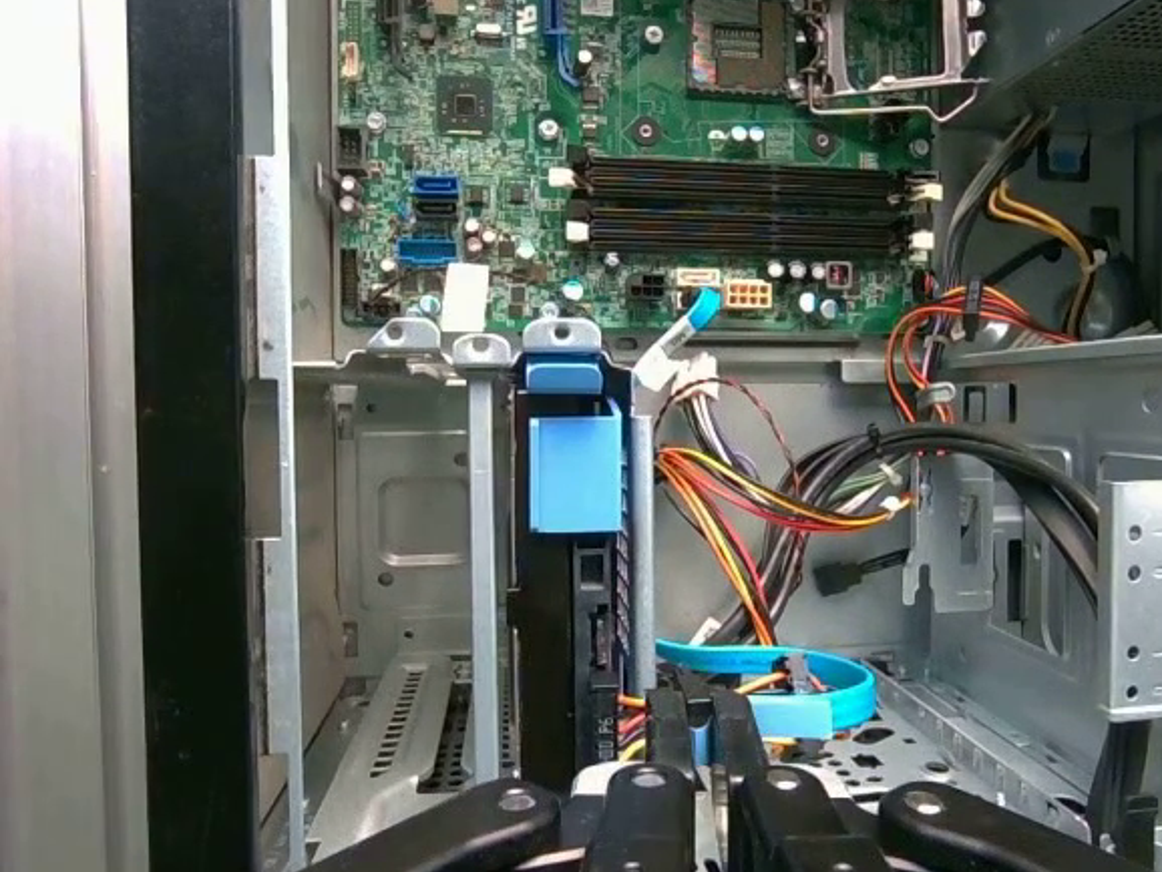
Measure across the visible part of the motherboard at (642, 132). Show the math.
Physical size: about 24.1 cm
Endpoints: (336, 132), (931, 132)
Size in the image = 931 - 336 = 595 px
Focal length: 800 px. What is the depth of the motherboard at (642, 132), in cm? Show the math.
Distance = focal length * physical size / size in the image = 800 * 24.1 / 595 = 32.4 cm
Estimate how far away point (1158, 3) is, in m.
0.24
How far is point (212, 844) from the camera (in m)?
0.15
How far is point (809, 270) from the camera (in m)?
0.33
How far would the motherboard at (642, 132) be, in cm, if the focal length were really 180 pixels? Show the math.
Distance = focal length * physical size / size in the image = 180 * 24.1 / 595 = 7.3 cm
